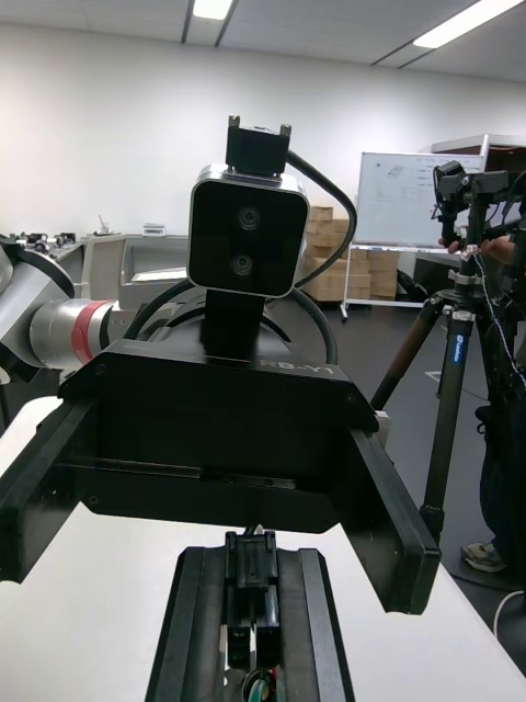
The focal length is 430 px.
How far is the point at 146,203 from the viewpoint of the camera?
4.37 metres

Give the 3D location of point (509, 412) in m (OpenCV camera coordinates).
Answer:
(0.505, 0.122, 0.856)

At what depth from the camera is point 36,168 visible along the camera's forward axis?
4118 millimetres

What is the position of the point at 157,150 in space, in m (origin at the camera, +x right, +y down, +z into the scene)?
(-0.988, -1.997, 4.249)

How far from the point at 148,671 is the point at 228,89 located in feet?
15.59

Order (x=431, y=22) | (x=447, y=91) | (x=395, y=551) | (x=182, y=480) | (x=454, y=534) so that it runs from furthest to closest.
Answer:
1. (x=447, y=91)
2. (x=431, y=22)
3. (x=454, y=534)
4. (x=182, y=480)
5. (x=395, y=551)

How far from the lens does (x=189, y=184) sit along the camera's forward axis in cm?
437.7

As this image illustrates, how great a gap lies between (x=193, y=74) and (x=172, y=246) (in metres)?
1.64

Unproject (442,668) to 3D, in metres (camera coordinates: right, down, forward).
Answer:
(0.202, 0.346, 0.465)

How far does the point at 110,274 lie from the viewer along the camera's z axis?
8.951 ft

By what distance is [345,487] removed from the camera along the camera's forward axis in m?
0.16

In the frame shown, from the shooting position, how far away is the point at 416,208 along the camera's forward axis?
4.18 meters

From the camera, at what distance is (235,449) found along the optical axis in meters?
0.17

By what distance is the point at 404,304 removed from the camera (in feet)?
15.52

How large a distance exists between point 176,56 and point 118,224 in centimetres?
166.9

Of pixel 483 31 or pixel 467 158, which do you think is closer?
pixel 483 31

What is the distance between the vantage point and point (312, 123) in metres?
4.40

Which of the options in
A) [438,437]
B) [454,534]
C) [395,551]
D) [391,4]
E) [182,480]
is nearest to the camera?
[395,551]

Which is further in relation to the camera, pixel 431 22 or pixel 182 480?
pixel 431 22

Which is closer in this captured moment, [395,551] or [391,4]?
[395,551]

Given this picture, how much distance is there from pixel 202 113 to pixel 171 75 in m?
0.43

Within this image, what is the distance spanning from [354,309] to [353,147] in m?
1.74

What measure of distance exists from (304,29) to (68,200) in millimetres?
2672
